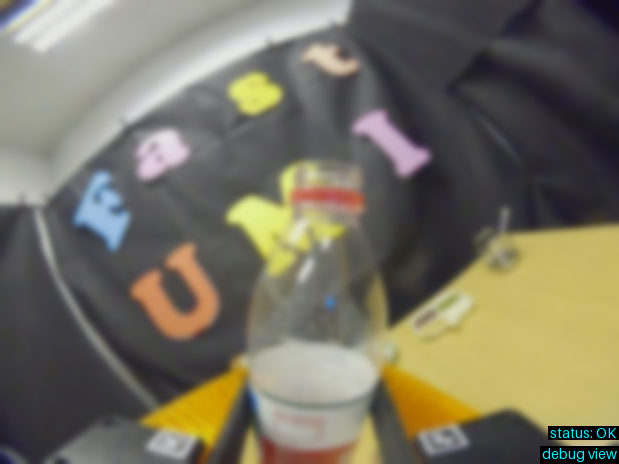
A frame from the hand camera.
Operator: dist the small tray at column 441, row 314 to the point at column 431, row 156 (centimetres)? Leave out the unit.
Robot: 63.5
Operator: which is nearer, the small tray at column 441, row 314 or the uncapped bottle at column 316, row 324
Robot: uncapped bottle
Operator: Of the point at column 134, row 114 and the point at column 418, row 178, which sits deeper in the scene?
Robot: point at column 134, row 114
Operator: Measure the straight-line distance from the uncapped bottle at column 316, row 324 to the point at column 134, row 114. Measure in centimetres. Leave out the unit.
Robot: 150.1
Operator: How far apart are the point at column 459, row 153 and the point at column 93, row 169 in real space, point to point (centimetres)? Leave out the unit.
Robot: 153.4
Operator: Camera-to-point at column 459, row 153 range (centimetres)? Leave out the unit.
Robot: 90.2
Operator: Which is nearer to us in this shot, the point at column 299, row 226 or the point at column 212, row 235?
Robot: point at column 299, row 226
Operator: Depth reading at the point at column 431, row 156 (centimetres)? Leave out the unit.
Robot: 90.7
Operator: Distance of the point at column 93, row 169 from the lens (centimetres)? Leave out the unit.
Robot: 97.7
